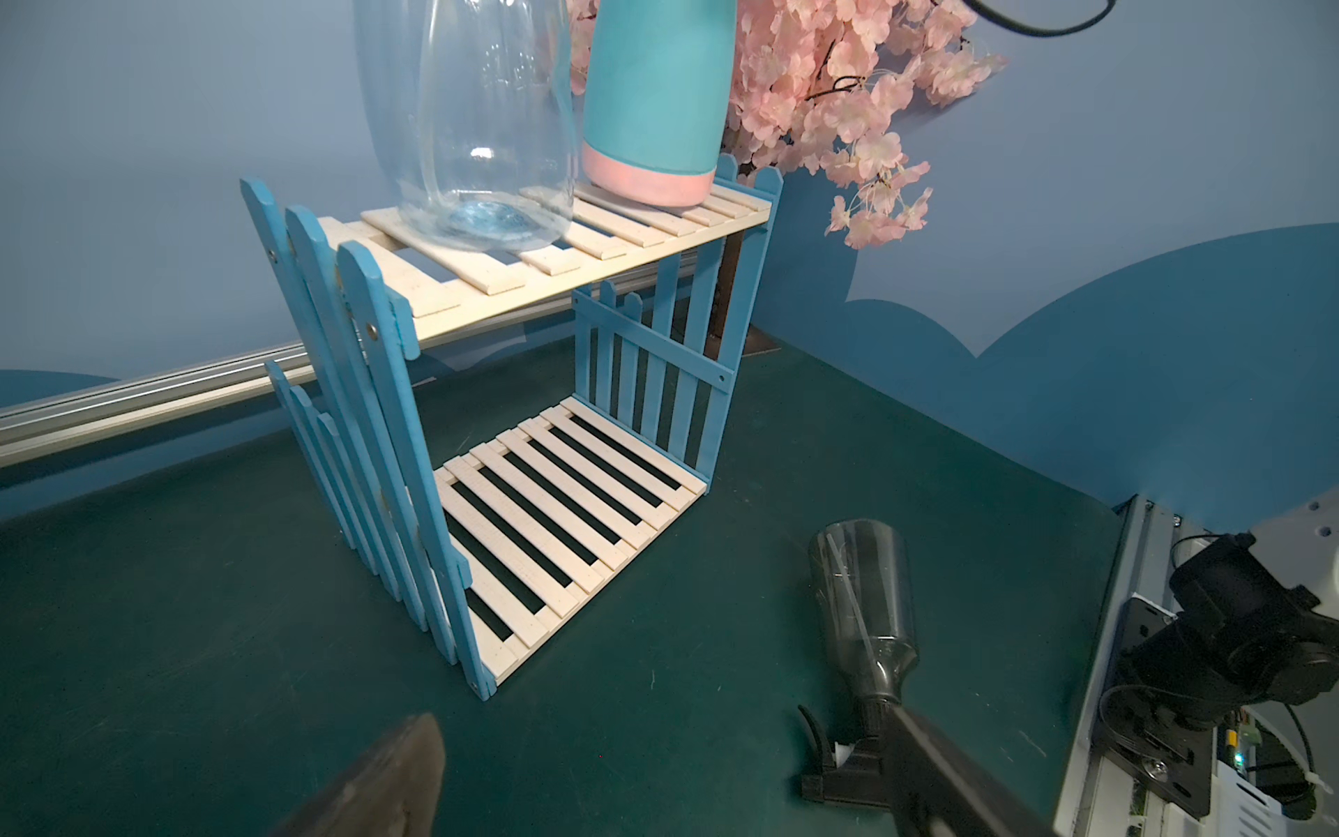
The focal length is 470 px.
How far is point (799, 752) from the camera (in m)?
0.325
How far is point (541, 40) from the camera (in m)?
0.178
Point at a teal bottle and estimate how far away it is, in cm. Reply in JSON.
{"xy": [662, 47], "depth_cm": 22.6}
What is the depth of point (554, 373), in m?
0.590
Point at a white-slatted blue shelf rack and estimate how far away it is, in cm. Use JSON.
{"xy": [560, 498], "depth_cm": 45.2}
